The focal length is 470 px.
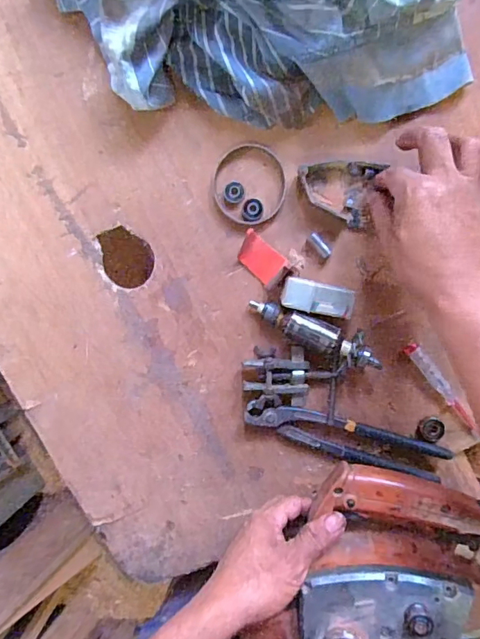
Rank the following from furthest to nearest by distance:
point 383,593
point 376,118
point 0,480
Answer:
point 0,480
point 376,118
point 383,593

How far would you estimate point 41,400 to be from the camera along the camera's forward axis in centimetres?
52.6

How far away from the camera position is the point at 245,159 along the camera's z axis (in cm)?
47.4

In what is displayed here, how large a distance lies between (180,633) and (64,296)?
1.091 feet

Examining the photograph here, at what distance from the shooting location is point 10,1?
0.467 meters

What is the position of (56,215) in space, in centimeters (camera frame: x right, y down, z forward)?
(-19.2, -10.9, 49.6)

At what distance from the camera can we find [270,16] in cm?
40.4

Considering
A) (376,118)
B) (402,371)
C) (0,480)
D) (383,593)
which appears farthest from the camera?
(0,480)

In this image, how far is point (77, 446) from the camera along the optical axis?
52.8 cm

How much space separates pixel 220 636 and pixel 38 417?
0.296m

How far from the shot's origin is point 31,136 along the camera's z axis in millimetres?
484

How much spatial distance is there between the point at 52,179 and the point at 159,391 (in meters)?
0.248

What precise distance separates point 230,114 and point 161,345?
9.61 inches

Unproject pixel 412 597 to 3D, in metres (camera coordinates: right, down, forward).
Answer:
(0.144, 0.232, 0.395)

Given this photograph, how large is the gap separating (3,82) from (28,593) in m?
1.241

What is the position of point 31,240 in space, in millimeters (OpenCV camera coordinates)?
(-221, -83, 502)

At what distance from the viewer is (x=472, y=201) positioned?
391mm

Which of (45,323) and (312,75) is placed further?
(45,323)

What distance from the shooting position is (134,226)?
0.494 m

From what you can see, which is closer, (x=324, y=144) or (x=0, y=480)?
(x=324, y=144)

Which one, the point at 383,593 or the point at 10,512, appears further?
the point at 10,512

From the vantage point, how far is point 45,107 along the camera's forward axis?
479 mm

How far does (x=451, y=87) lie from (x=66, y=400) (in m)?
0.504
